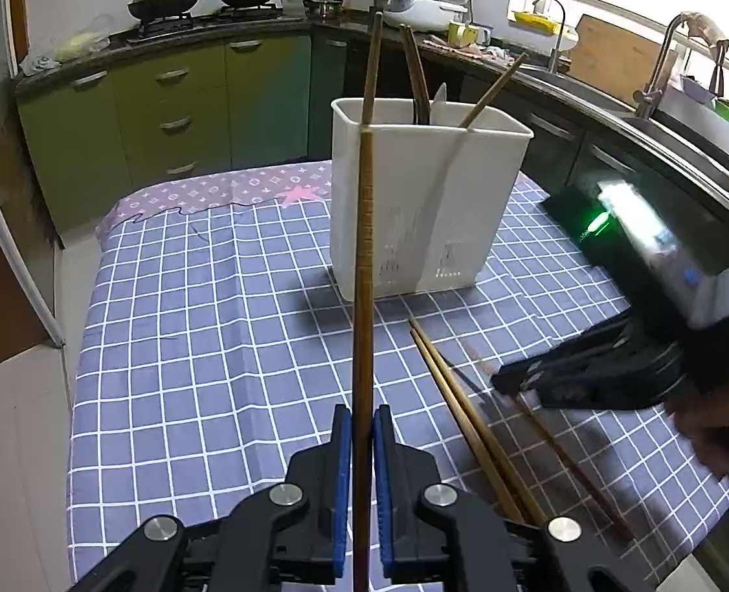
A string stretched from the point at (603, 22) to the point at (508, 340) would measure 1.42 m.
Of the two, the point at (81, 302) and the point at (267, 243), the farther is the point at (81, 302).
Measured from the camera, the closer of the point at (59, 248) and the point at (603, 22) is the point at (603, 22).
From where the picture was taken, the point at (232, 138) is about 1.64 m away.
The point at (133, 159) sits 1.40 m from the camera.
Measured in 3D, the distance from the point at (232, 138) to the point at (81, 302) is 0.96 m.
